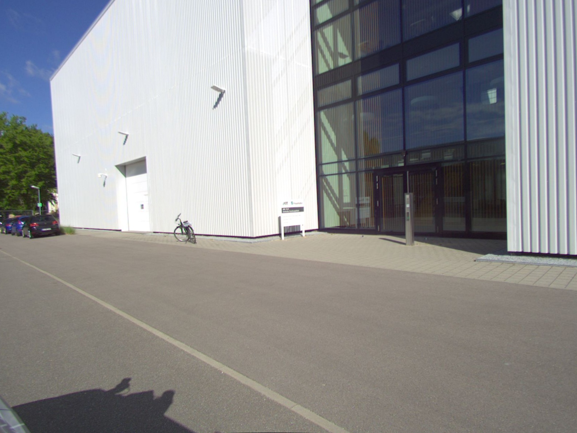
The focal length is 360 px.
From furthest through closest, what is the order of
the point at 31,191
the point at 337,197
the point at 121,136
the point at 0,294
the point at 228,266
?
the point at 31,191, the point at 121,136, the point at 337,197, the point at 228,266, the point at 0,294

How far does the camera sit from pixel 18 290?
23.0 ft

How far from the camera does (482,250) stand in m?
8.93

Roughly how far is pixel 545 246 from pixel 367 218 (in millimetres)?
7480

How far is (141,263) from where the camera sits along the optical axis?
9812mm

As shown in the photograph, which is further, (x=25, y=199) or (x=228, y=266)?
(x=25, y=199)

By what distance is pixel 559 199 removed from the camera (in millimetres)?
7189

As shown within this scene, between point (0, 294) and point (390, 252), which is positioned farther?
point (390, 252)

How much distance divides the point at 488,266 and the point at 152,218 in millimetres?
17381

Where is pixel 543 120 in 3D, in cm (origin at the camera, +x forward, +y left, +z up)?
(726, -498, 183)

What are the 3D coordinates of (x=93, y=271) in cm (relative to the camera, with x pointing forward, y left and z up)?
(902, 499, -136)

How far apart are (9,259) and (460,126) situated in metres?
16.4

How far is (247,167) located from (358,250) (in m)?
5.85

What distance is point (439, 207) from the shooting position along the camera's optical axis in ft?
41.2

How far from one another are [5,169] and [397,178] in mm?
50739

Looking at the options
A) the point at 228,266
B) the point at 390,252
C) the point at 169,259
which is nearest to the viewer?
the point at 228,266

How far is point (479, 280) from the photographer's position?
19.9 feet

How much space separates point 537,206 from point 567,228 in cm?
62

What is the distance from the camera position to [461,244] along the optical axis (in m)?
10.2

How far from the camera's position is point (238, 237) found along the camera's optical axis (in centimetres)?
1473

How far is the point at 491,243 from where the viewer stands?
33.5ft

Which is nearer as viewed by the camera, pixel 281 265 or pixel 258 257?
pixel 281 265

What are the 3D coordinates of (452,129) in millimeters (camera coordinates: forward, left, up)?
(12198, -5449, 2819)
